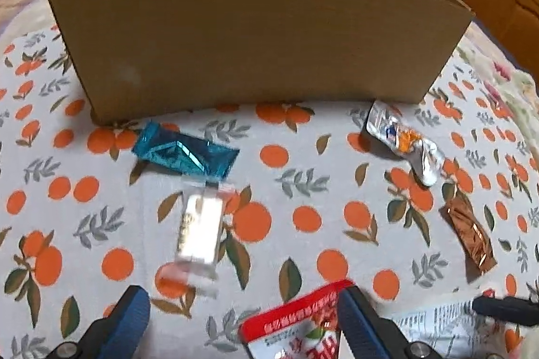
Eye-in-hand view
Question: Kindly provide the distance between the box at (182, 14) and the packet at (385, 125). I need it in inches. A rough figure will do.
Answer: 7 inches

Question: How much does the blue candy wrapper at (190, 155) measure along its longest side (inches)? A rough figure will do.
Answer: 3 inches

